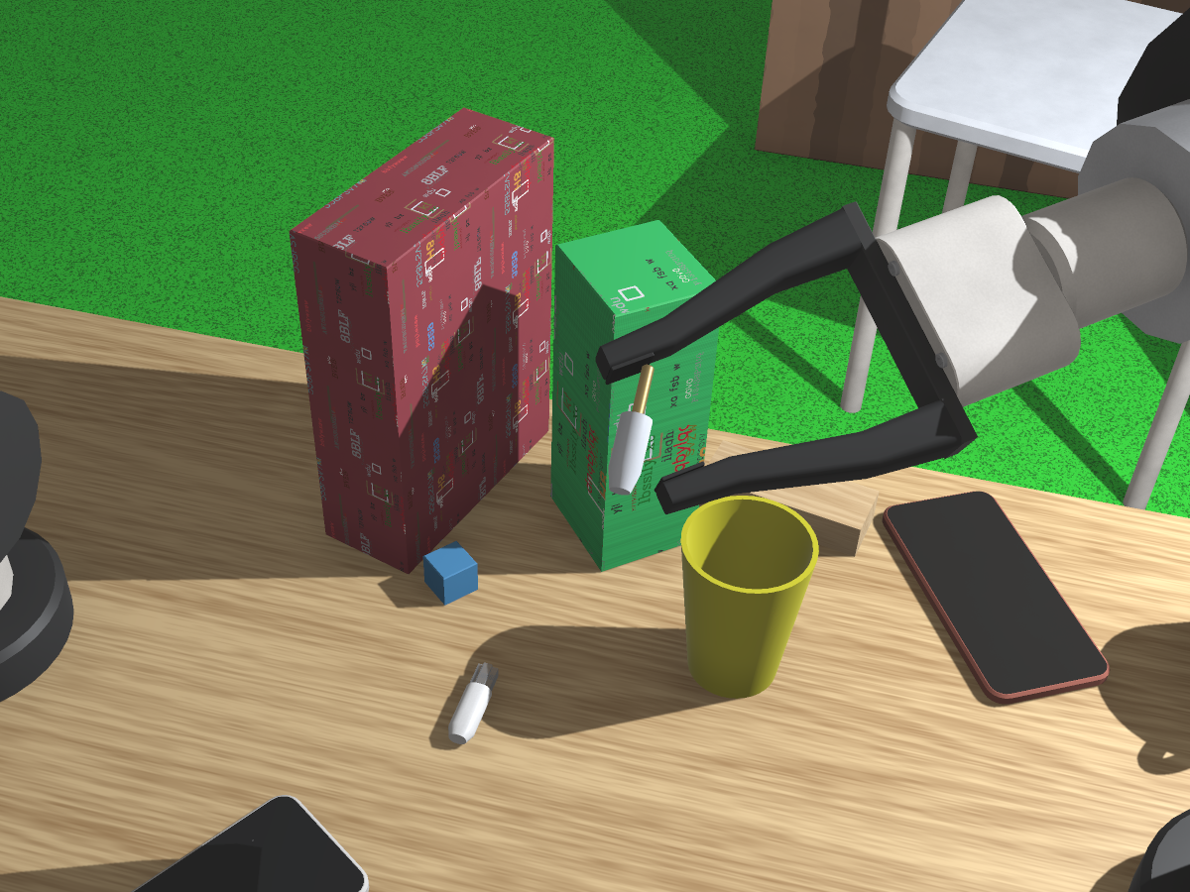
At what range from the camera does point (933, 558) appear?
89.9 centimetres

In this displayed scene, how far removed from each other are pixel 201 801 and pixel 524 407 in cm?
31.6

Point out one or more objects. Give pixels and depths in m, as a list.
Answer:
- plug (631, 439): 0.454 m

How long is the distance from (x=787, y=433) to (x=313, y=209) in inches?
33.74

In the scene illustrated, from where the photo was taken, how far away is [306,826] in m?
0.742

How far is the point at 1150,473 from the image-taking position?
180.5 cm

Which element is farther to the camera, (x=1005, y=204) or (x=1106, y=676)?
(x=1106, y=676)

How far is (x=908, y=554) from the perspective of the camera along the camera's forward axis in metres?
0.902

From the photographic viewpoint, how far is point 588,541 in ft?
2.945

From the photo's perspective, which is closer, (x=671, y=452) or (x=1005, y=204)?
(x=1005, y=204)

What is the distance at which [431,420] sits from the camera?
83.9cm

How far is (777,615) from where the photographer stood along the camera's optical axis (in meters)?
0.771

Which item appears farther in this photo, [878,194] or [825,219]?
[878,194]

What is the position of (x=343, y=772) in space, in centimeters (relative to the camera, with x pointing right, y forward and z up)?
(-13.2, 77.7, -17.2)

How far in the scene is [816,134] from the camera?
243.5 cm

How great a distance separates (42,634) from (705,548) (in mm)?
365

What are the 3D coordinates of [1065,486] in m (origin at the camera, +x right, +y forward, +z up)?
(0.599, 1.880, -0.051)

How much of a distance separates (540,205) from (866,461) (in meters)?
0.440
